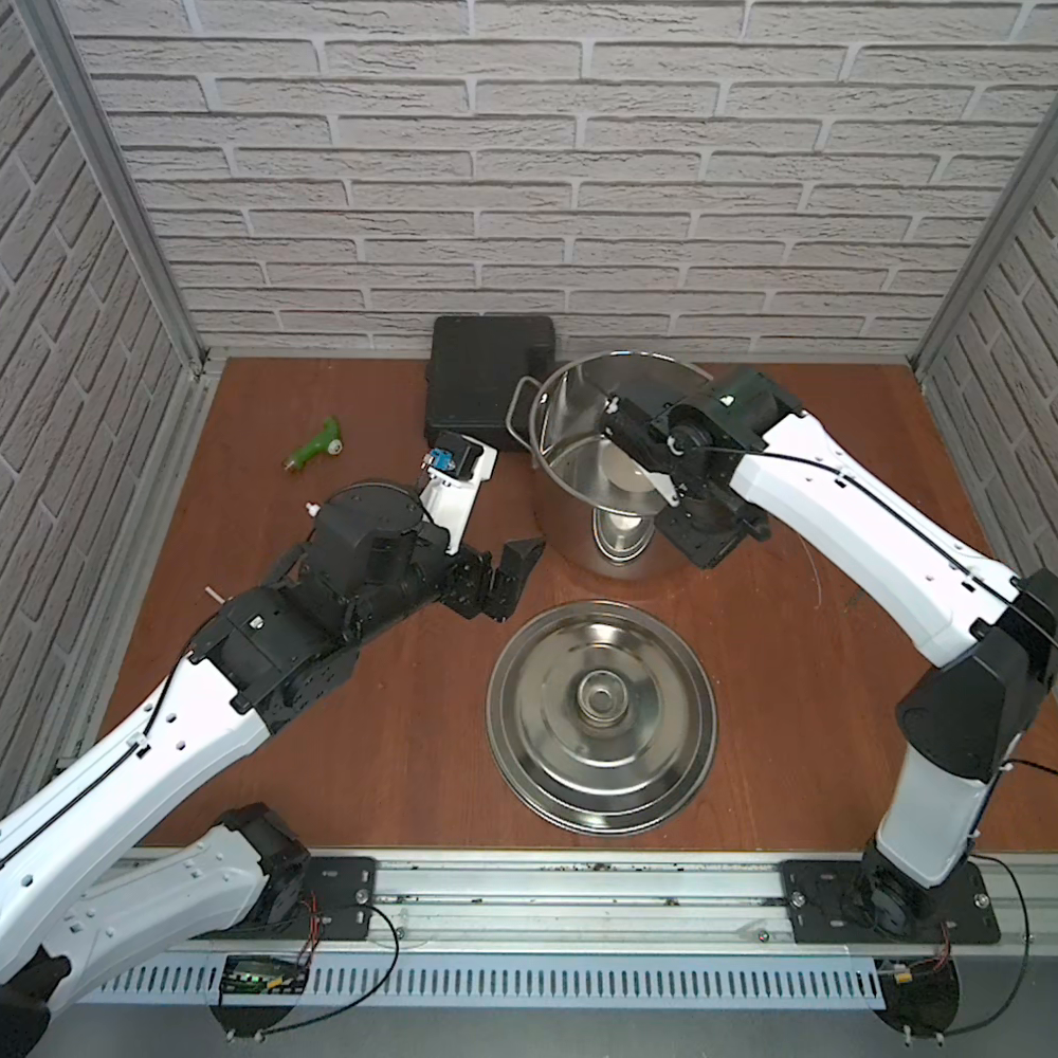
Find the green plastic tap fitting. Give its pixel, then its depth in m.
(327, 439), 1.097 m
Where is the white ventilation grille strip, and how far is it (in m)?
(157, 981), 0.715 m
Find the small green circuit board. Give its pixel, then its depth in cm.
(237, 973), 73.6 cm
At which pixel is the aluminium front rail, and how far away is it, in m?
(569, 906), 0.790 m
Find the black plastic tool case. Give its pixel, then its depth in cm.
(476, 362), 116.0 cm
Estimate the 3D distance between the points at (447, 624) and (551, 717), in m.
0.173
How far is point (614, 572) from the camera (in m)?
1.003
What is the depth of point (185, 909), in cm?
56.3
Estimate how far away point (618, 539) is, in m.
0.966
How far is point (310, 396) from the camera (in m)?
1.178
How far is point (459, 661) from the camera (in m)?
0.916
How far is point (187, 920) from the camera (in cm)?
57.3
